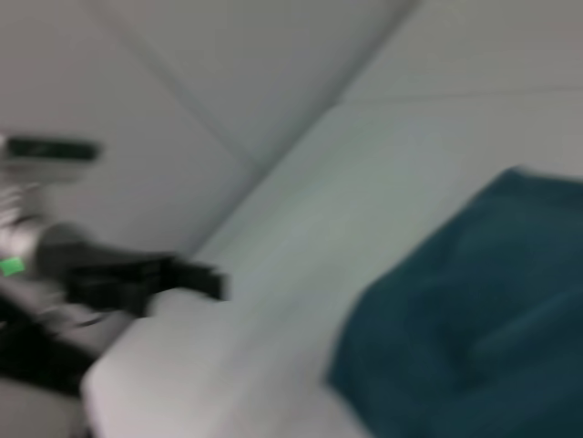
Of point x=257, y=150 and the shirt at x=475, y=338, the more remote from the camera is point x=257, y=150.
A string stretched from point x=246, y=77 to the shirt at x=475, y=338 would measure 63.2 cm.
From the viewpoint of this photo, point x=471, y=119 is 56.0 cm away.
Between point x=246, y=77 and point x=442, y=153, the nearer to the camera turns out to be point x=442, y=153.
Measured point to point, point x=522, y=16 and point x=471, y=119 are 16.8 cm apart.
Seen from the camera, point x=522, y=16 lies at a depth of 63.1 cm.
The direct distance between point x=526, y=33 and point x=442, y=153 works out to 17.7 cm.
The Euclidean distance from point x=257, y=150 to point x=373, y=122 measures 27.2 cm.
